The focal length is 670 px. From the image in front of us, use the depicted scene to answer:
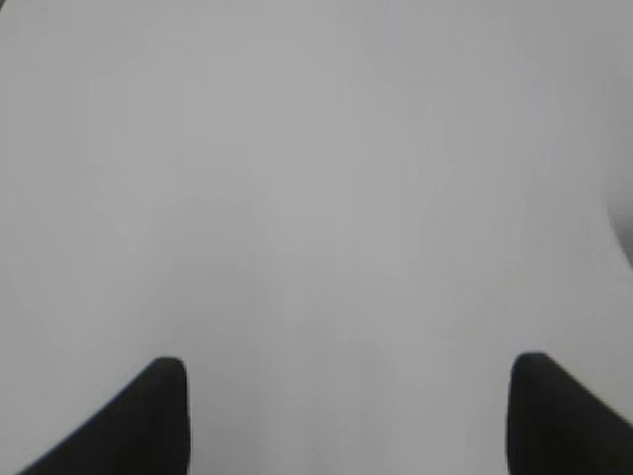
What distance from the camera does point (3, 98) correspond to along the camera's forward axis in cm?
55.1

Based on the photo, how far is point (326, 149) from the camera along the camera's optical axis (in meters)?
0.515

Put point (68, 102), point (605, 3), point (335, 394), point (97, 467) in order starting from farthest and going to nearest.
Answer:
point (605, 3), point (68, 102), point (335, 394), point (97, 467)

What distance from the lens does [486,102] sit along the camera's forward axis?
55.2cm

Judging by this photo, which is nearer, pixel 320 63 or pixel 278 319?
pixel 278 319

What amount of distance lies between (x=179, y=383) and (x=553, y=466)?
6.0cm

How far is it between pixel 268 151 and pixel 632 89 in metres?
0.316

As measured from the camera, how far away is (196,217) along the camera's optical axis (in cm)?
46.9

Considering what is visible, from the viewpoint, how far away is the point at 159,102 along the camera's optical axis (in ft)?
1.805

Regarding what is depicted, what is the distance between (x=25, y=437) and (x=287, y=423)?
0.139 meters

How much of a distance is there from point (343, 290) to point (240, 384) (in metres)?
0.089

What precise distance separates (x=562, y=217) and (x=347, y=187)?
6.06 inches

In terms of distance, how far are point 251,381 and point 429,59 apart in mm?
344

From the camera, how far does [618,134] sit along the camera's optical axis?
1.726 feet

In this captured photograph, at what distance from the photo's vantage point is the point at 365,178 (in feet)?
1.618

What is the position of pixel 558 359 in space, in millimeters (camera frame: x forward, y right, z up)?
(397, 143, -72)

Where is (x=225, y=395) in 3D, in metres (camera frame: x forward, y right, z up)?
(0.383, -0.051, -0.088)

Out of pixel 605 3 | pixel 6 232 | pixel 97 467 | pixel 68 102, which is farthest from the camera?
pixel 605 3

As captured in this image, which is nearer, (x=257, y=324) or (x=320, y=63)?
(x=257, y=324)

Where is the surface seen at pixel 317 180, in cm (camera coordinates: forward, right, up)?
(49.2, 0.1, 4.2)

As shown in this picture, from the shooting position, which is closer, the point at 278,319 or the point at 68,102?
the point at 278,319

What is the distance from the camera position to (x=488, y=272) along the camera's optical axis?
438 mm

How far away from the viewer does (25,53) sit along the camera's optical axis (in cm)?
59.2
